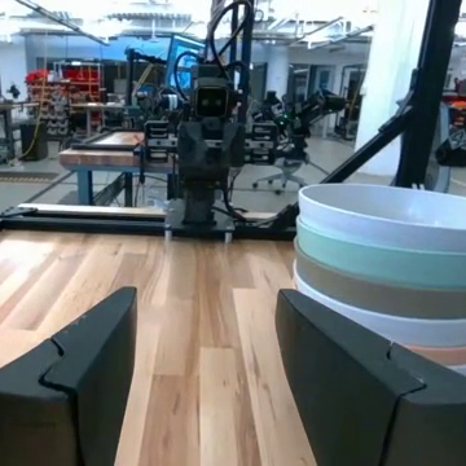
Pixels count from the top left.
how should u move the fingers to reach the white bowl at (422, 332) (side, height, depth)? 15 centimetres right, then 9 centimetres down, then 13 centimetres forward.
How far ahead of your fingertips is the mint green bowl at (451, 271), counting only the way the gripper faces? 13 centimetres.
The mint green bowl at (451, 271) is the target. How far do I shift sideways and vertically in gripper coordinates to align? 15 centimetres right, then 5 centimetres down.
